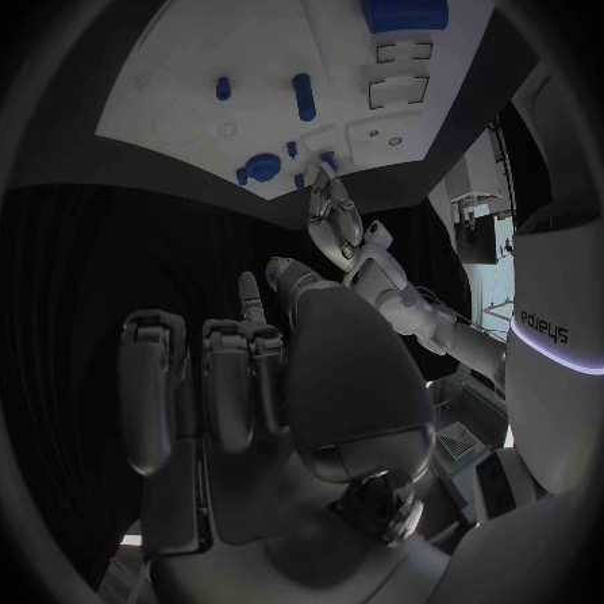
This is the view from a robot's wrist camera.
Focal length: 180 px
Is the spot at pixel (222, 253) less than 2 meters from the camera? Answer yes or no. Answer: Yes
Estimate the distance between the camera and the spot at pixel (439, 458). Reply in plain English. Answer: 1.77 meters from the camera.
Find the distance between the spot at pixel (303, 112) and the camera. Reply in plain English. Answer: It's 0.13 meters away.
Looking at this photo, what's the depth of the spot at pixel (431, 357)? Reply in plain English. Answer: About 1.20 meters from the camera.
